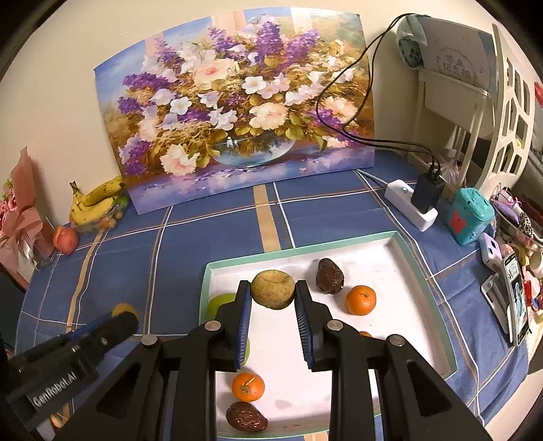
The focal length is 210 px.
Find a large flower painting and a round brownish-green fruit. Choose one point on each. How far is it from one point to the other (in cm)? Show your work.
Large flower painting: at (238, 115), depth: about 35.5 cm
Round brownish-green fruit: at (273, 289), depth: about 11.2 cm
Offset across the image: about 26.7 cm
Depth offset = 35.5 - 11.2 = 24.3 cm
Distance = sqrt(offset across the image^2 + depth offset^2) = sqrt(26.7^2 + 24.3^2) = 36.1 cm
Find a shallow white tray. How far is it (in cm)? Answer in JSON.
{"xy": [390, 283], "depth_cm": 25.5}
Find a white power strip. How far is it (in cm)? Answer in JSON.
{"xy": [412, 204], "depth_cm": 31.8}
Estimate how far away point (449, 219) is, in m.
0.294
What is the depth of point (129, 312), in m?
0.123
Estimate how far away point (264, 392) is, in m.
0.184
